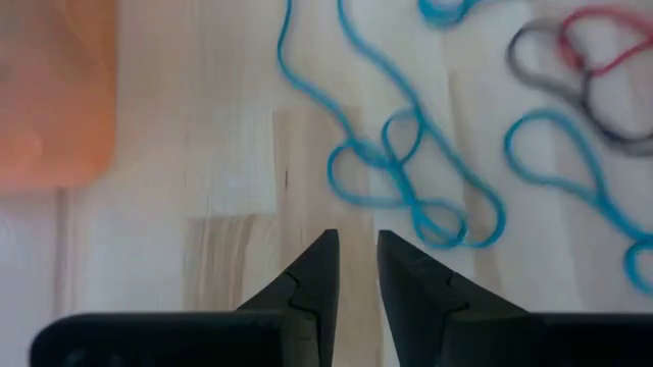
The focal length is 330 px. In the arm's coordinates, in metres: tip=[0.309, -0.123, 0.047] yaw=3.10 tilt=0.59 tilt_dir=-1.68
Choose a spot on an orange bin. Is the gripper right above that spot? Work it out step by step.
Orange bin: pixel (57, 32)
Going straight down, the gripper lands at: (347, 250)
Offset right in the image ≈ -0.112 m
Offset up in the image ≈ 0.077 m
Image right, in the arm's axes = (cos(yaw), sin(yaw)) = (cos(3.10), sin(3.10)) = (-0.999, 0.042)
Image up, in the arm's axes = (-sin(yaw), cos(yaw)) = (-0.042, -0.999)
Move = offset right × image right + offset up × image up = -0.112 × (-0.999, 0.042) + 0.077 × (-0.042, -0.999) = (0.109, -0.082) m
Goal = tip + move = (0.309, -0.123) + (0.109, -0.082) = (0.418, -0.205) m
Length of the move = √(0.109² + (-0.082)²) = 0.136 m
Lined up (within 0.02 m)? 0.136 ≥ 0.02, so no
